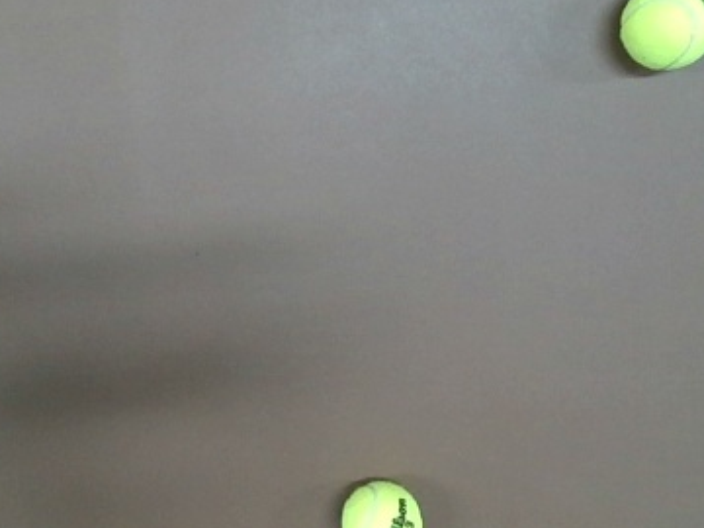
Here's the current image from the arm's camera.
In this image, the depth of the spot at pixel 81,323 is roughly 62.9 centimetres.
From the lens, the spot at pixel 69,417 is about 64.5 centimetres away.
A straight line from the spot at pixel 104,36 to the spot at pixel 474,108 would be 29.9 centimetres long.
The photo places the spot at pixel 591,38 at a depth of 61.0 centimetres.
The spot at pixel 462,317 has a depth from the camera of 64.8 centimetres.
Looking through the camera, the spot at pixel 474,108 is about 61.5 centimetres away.
